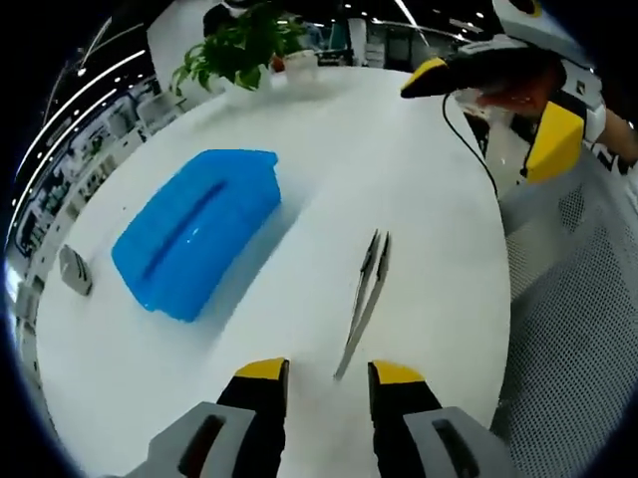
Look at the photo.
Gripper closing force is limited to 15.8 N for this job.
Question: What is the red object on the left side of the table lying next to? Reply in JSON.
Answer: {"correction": "The large object on the left side of the table is blue, not red", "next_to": "a small grey object"}

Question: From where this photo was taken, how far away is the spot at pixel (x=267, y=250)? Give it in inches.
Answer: It's about 7.0 inches away.

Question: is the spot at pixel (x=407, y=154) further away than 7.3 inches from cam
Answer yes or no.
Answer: yes

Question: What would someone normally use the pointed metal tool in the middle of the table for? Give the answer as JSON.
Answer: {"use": "gripping and picking up small items"}

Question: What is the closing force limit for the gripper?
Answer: 15.8 N

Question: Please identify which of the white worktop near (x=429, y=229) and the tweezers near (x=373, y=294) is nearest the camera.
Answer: Closer: the tweezers

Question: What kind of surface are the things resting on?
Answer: They are resting on a smooth white table with a rounded edge.

